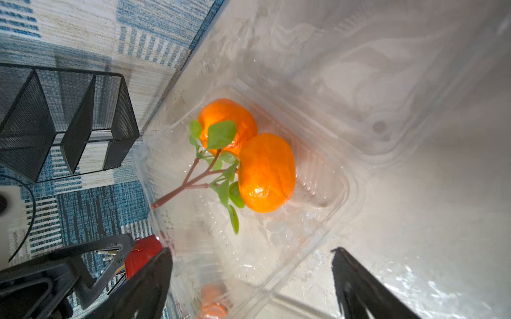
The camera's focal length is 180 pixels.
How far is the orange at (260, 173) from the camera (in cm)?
15.1
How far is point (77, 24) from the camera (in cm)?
25.9
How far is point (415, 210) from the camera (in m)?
0.118
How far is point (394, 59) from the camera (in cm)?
11.7
